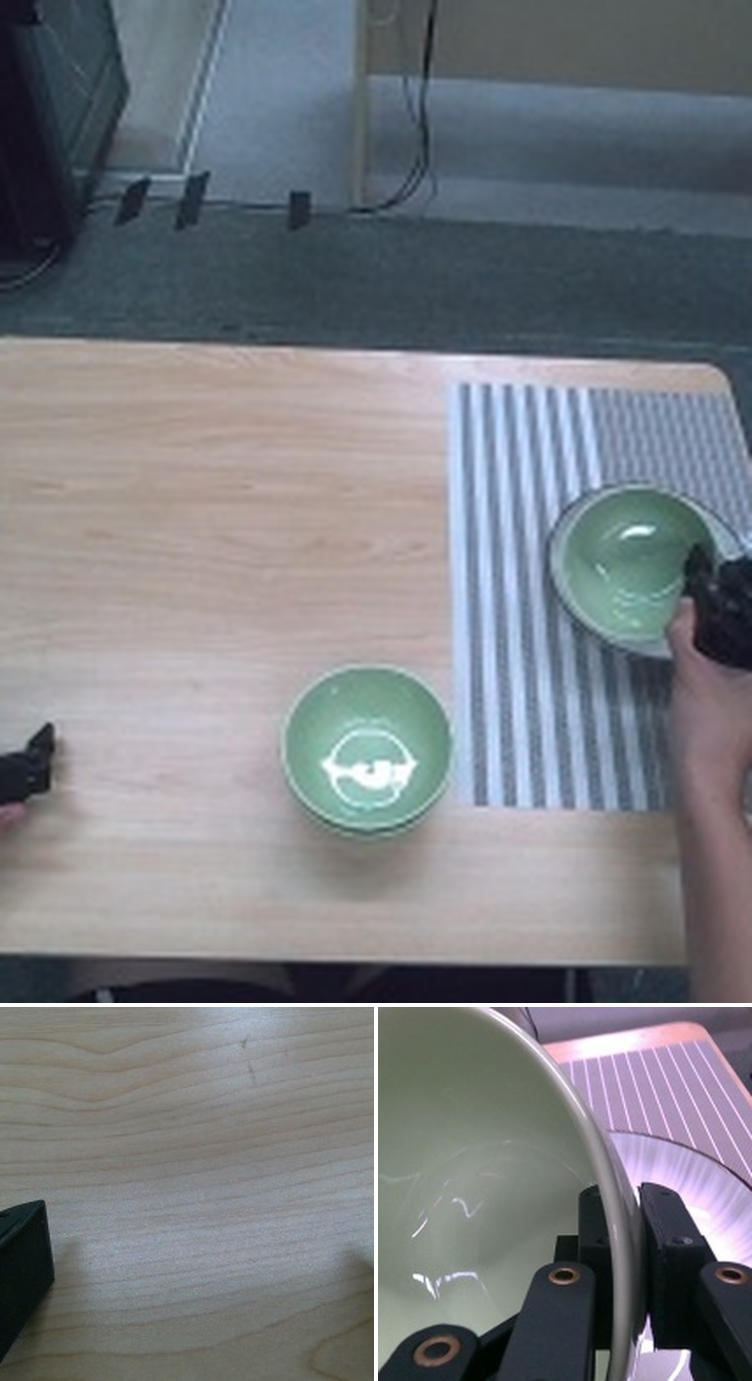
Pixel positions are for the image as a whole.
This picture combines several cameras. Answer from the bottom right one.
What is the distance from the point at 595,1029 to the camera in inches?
73.56

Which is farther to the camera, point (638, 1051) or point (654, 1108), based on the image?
point (638, 1051)

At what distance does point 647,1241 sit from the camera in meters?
0.083

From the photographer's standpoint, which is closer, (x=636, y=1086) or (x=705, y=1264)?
(x=705, y=1264)

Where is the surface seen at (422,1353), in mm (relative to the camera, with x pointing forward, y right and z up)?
(57, -21, -23)

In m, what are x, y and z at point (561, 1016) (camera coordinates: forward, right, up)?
(2.041, -0.015, 0.949)

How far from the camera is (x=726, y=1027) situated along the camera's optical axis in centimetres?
167.5

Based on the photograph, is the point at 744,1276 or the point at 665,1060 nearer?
the point at 744,1276

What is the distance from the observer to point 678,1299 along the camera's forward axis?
7.3cm

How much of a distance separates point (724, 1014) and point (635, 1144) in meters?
1.890

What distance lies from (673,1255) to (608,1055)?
311mm

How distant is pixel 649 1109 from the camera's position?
0.931ft

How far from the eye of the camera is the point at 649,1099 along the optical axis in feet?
0.961

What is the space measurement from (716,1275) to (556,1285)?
2.9 cm

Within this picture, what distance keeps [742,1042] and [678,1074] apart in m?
1.520

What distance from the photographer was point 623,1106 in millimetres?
292

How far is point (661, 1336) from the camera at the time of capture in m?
0.075
